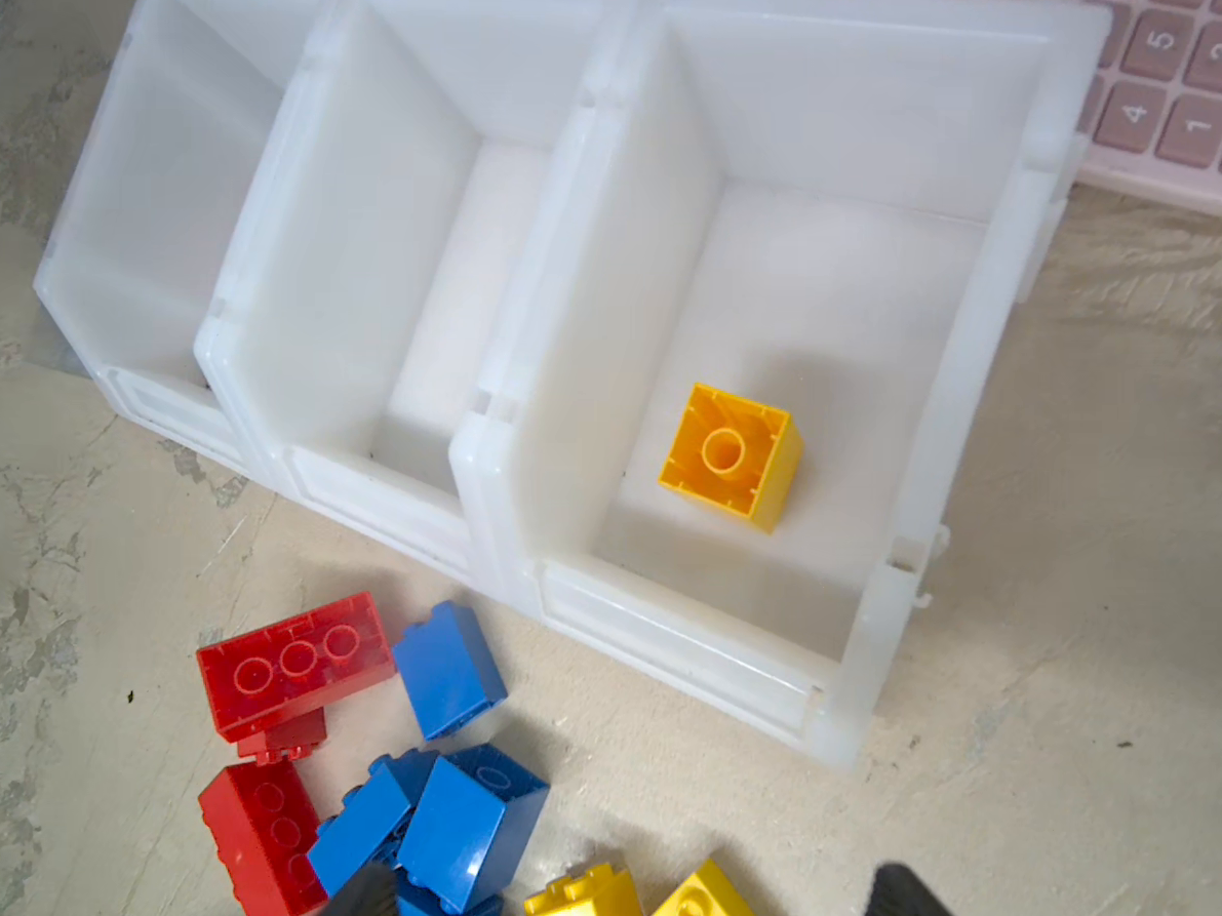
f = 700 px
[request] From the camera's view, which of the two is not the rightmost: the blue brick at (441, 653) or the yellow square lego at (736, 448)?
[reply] the blue brick
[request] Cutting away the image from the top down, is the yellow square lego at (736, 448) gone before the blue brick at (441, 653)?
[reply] yes
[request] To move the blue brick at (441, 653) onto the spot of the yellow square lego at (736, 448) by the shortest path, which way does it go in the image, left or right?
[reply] right
